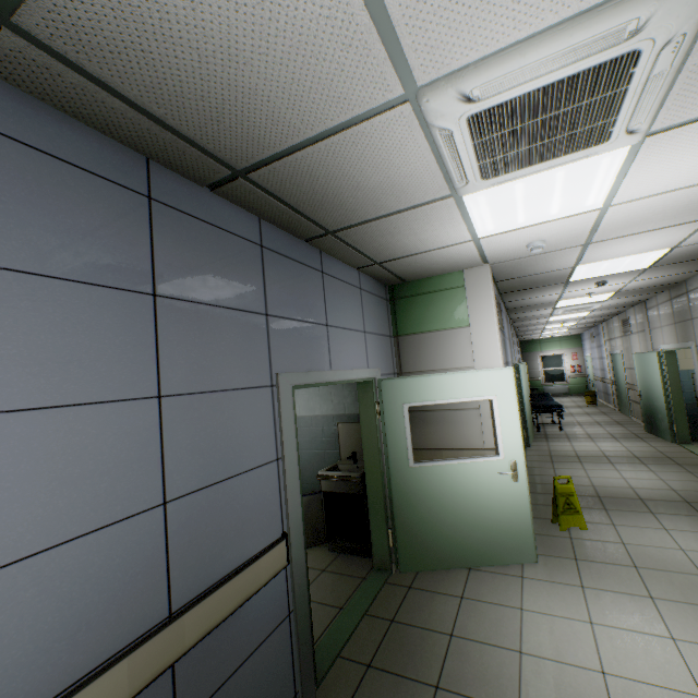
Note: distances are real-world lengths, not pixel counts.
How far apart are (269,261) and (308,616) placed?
2.47m

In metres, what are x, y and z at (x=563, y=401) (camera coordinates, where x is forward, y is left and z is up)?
(16.80, -10.31, -2.55)

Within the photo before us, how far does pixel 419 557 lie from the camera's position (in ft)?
12.0

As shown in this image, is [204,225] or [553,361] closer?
[204,225]

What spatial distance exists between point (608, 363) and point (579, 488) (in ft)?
32.5

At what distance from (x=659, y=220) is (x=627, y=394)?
1016cm

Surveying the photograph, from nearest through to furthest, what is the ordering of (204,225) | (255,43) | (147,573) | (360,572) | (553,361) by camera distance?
(255,43) → (147,573) → (204,225) → (360,572) → (553,361)

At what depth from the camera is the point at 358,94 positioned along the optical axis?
4.80ft

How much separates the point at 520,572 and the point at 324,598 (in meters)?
1.99

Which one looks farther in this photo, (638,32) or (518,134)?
(518,134)

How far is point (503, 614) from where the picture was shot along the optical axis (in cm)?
296

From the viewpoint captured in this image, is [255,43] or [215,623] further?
[215,623]

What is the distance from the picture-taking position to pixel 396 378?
3.83m

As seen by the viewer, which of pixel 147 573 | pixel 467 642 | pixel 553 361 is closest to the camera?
pixel 147 573

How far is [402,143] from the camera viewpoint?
1803 millimetres

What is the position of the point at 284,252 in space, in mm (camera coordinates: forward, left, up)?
(2674, 497, 739)

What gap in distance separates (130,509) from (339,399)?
3.57 metres

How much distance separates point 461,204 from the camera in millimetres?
2570

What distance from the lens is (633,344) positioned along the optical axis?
9.88 meters

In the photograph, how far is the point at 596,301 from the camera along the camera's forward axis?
780 cm

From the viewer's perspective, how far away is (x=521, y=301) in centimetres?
690

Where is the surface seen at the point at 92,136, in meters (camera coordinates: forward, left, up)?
(1.51, 1.11, 0.92)

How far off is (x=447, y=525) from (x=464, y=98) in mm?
3705
